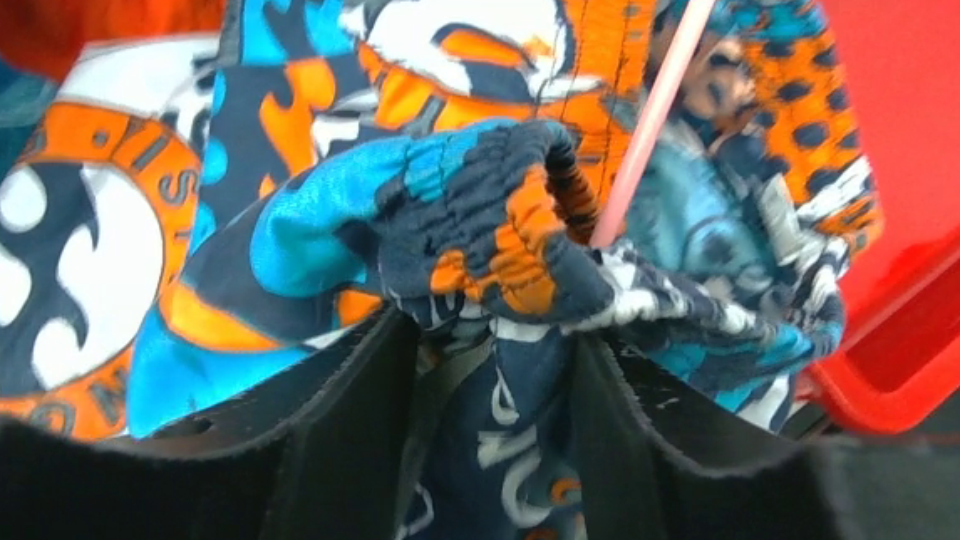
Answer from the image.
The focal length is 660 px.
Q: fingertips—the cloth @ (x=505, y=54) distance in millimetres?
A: 74
